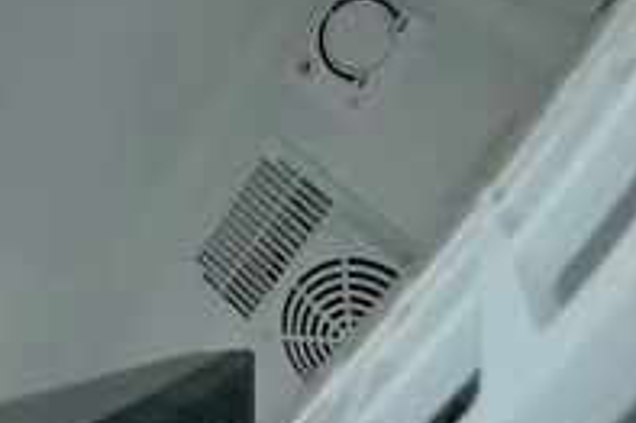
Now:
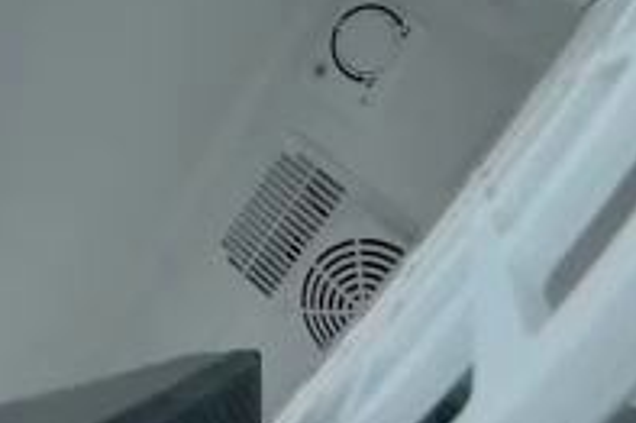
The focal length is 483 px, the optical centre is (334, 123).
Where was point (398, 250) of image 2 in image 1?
[391, 271]
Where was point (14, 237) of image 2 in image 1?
out of view
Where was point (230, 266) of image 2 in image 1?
[206, 283]
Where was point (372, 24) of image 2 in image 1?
[365, 16]
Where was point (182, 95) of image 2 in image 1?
[147, 92]
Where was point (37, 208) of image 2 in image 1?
out of view
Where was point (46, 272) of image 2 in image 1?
out of view
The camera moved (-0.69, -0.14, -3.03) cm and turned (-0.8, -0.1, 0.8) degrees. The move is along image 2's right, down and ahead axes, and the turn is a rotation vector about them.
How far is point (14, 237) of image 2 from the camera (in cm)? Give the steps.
Match in image 1: out of view, so can't triangulate
Estimated depth ≈ 19.4 cm
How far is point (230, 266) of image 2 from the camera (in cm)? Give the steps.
Match in image 1: (206, 283)
Lens distortion: too large to triangulate
Estimated depth ≈ 30.1 cm
